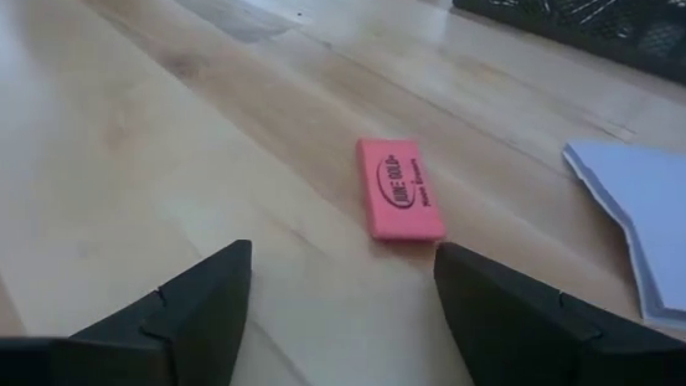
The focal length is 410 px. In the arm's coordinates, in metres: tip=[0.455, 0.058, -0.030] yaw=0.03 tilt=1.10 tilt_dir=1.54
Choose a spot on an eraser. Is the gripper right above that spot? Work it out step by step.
Eraser: at (400, 188)
Where the gripper would land: (346, 255)
Offset right in the image ≈ 0.014 m
Offset up in the image ≈ 0.016 m
Image right, in the arm's axes = (cos(yaw), sin(yaw)) = (cos(0.03), sin(0.03)) = (1.000, 0.030)
Image up, in the arm's axes = (-sin(yaw), cos(yaw)) = (-0.030, 1.000)
Move = offset right * image right + offset up * image up = 0.014 * (1.000, 0.030) + 0.016 * (-0.030, 1.000) = (0.014, 0.016) m
Goal = tip + move = (0.455, 0.058) + (0.014, 0.016) = (0.469, 0.074) m
Distance to move = sqrt(0.014^2 + 0.016^2) = 0.021 m
Lined up (within 0.02 m)? 0.021 >= 0.02, so no
